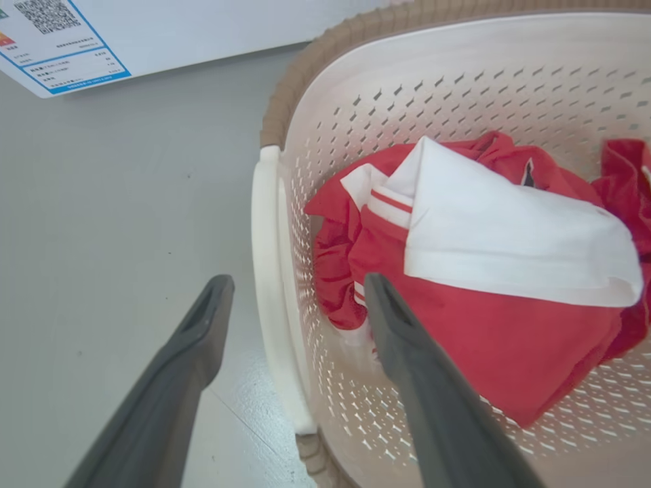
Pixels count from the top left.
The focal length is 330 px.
depth order point (60, 432) vs point (546, 426) - farther	Point (60, 432).
depth reading for point (422, 100)	22.7 centimeters.
point (553, 64) ↔ point (60, 432) distance	47.4 centimeters.
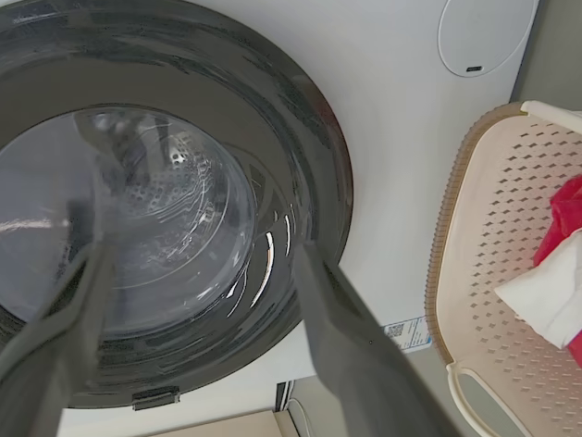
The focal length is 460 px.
depth order point (381, 18) vs point (70, 36) - farther	Point (381, 18).
depth reading for point (551, 22)	55.0 centimeters.
point (145, 231) ↔ point (187, 44) distance	23.9 centimeters.
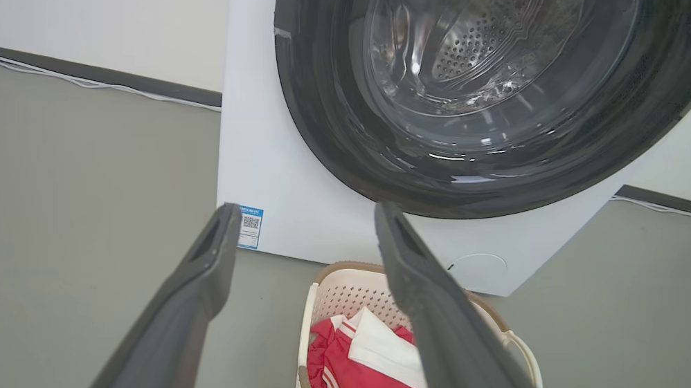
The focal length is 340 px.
depth order point (616, 10) vs point (213, 60) - farther	Point (213, 60).
depth reading for point (132, 96)	102.0 centimeters.
point (446, 83) ↔ point (351, 268) distance	31.5 centimeters.
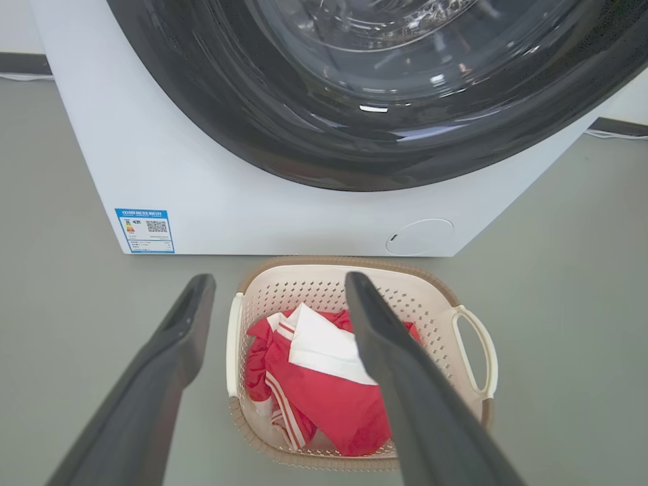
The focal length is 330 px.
depth order point (65, 162) vs point (16, 67) - farther	Point (16, 67).
depth reading for point (393, 73)	37.0 centimeters.
point (65, 162) ↔ point (578, 431) distance	111.2 centimeters.
